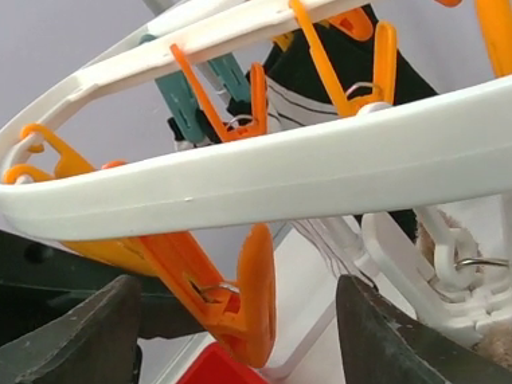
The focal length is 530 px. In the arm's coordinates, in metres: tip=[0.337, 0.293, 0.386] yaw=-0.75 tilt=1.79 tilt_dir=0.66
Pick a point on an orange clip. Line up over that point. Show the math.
Orange clip: pixel (249, 300)
Where the gripper would land: (238, 287)
Offset right in the picture ≈ -0.007 m (as if seen from straight overhead; perspective puts the point's pixel right of the landing spot)
Offset up in the picture ≈ 0.013 m (as if seen from straight overhead; perspective puts the point's pixel below the landing spot)
Picture right, in the arm's axes = (cos(yaw), sin(yaw)) = (cos(-0.75), sin(-0.75)) = (0.732, -0.682)
Picture up, in the arm's axes = (-sin(yaw), cos(yaw)) = (0.682, 0.732)
Move = offset right * picture right + offset up * picture up = -0.007 * (0.732, -0.682) + 0.013 * (0.682, 0.732) = (0.004, 0.014) m
Target = tip + move = (0.337, 0.293) + (0.004, 0.014) = (0.341, 0.307) m
Length of the move = sqrt(0.004^2 + 0.014^2) = 0.015 m
Lined up before moving (within 0.02 m)? 0.015 < 0.02, so yes
